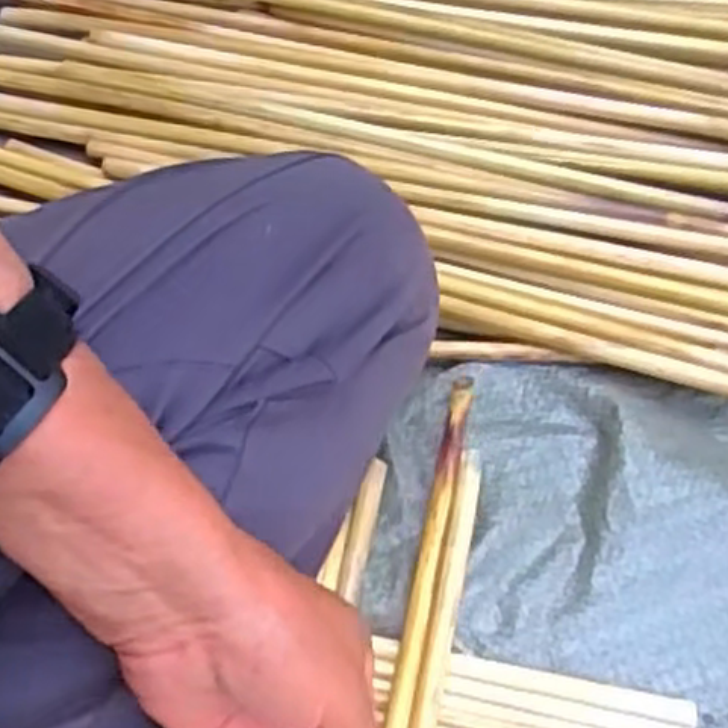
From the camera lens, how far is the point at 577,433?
523 millimetres

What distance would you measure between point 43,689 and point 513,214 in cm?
32.4

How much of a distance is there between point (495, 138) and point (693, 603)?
0.25 m

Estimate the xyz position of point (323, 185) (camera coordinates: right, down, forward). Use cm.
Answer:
(-1.7, -7.2, 42.5)

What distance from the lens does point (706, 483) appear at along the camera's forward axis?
0.51 m

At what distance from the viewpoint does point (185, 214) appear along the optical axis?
41.0cm

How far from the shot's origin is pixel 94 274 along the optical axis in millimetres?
388

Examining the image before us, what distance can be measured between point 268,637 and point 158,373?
3.66 inches

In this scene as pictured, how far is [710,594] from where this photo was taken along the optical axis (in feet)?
1.61

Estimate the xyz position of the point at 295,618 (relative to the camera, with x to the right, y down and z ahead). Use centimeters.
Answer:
(-2.2, 7.5, 34.8)

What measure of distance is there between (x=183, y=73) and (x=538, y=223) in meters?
0.22

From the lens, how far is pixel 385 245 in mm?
422

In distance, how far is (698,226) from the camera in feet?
1.85

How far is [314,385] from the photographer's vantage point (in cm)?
38.9

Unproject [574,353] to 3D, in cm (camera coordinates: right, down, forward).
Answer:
(9.6, -0.8, 52.4)

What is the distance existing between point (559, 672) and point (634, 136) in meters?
0.28

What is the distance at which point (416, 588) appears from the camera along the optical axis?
1.506 ft
